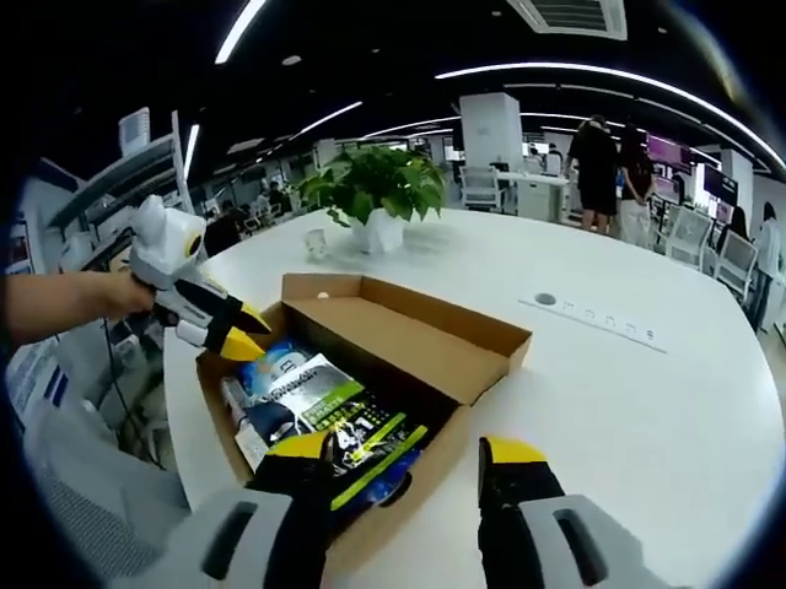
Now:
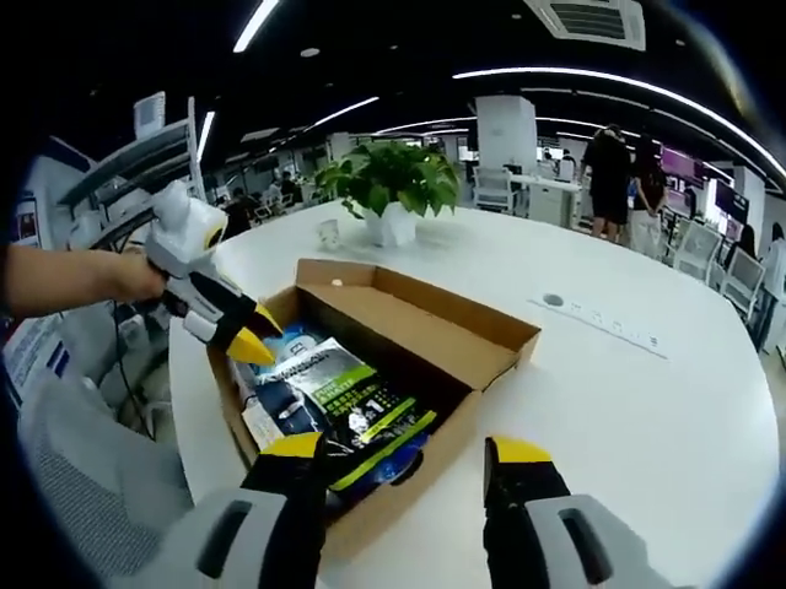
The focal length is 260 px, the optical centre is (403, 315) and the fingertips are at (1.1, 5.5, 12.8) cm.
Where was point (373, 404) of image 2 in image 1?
[363, 421]
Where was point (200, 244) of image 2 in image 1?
[181, 253]
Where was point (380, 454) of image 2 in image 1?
[371, 473]
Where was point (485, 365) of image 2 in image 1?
[474, 376]
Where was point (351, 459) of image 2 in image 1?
[343, 479]
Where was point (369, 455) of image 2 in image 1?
[360, 474]
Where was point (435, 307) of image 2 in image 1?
[423, 315]
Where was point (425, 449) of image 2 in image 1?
[415, 467]
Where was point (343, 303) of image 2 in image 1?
[329, 318]
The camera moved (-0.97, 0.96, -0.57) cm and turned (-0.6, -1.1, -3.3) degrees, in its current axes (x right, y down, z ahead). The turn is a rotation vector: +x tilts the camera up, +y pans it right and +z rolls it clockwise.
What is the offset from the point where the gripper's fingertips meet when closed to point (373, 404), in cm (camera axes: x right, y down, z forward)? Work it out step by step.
Same point in image 1: (363, 421)
Lens distortion: too large to triangulate
Estimated depth ~ 21.3 cm
Right of the camera ~ -2.6 cm
Down from the camera ~ 7.6 cm
From the fingertips = (right, down, depth) - fingertips = (-2.6, 7.6, 21.3) - (1.1, 5.5, 12.8) = (-3.7, 2.1, 8.5) cm
Is that point where the fingertips would close? no
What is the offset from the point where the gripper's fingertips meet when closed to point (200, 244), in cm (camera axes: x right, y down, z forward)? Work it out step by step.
Same point in image 1: (181, 253)
Lens distortion: too large to triangulate
Estimated depth ~ 17.8 cm
Right of the camera ~ -18.7 cm
Down from the camera ~ -6.5 cm
From the fingertips = (right, down, depth) - fingertips = (-18.7, -6.5, 17.8) - (1.1, 5.5, 12.8) = (-19.8, -12.0, 5.0) cm
Is that point where the fingertips would close? no
